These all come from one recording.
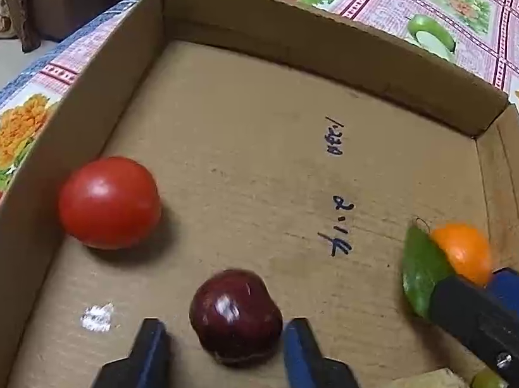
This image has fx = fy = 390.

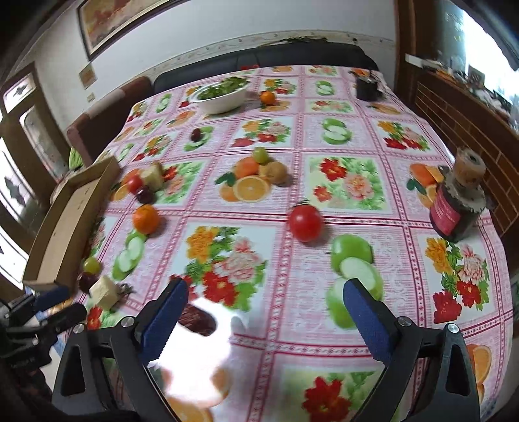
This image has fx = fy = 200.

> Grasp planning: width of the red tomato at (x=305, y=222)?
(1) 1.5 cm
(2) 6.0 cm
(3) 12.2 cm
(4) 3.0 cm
4
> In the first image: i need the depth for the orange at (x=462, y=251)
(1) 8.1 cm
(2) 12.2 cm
2
